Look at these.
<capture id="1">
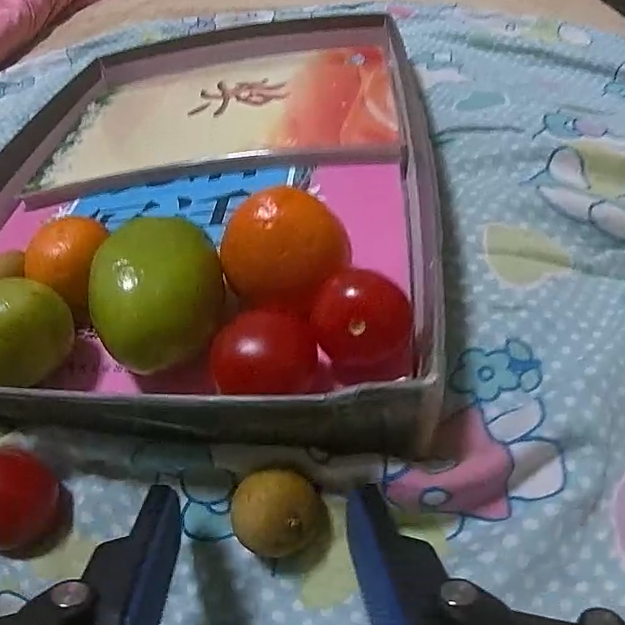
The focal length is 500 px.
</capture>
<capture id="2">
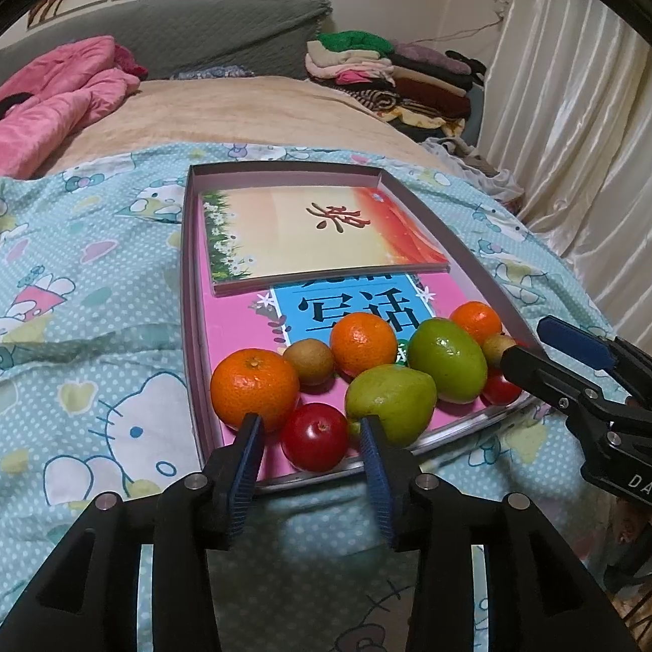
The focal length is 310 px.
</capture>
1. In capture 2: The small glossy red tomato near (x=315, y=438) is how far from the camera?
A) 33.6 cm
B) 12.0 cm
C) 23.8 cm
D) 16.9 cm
B)
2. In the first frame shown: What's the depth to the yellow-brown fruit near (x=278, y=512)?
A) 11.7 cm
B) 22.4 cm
A)
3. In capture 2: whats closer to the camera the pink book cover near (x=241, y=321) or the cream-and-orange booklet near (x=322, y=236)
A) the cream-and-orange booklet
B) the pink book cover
B)
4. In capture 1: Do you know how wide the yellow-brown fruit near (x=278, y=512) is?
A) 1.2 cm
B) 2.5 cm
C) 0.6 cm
B)
